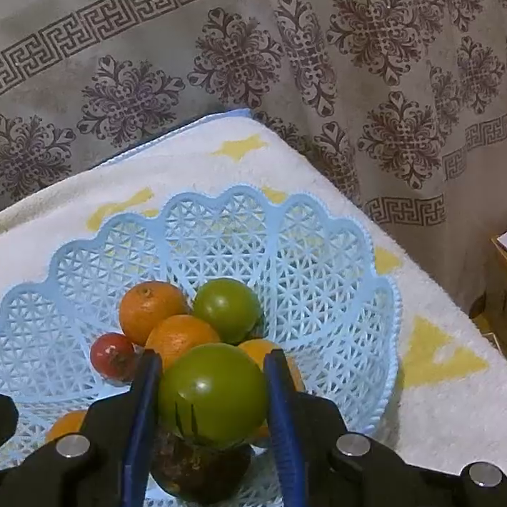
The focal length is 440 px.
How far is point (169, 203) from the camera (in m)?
0.264
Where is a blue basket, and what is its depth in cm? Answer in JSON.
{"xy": [326, 303], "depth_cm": 20.1}
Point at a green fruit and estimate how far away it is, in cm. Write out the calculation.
Position in the image: (223, 303)
Endpoints: (204, 284), (252, 329)
Size in pixels = √((252 − 204)² + (329 − 284)²) = 66 px
Real size ≈ 3.3 cm
Depth = focal length × real size / size in pixels = 440 × 3.3 / 66 = 22.0 cm
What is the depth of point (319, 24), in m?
0.438
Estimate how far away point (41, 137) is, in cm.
53.1
